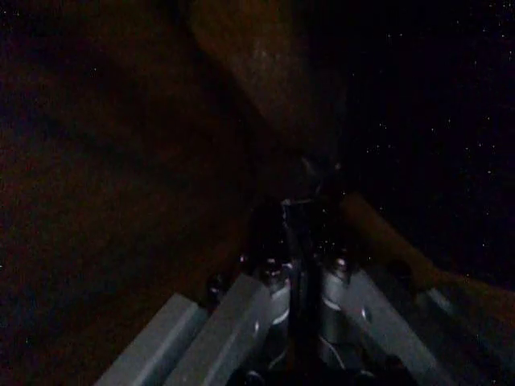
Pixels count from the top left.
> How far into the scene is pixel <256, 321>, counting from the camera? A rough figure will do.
77 millimeters
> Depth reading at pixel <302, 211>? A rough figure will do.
119 millimeters
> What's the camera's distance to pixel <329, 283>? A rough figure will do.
88 millimeters
